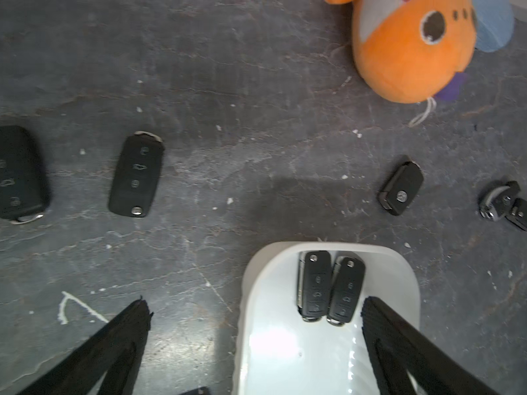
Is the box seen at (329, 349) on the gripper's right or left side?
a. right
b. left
a
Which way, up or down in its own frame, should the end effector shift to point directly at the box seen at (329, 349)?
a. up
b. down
b
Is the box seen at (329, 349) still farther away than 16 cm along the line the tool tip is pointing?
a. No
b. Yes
a
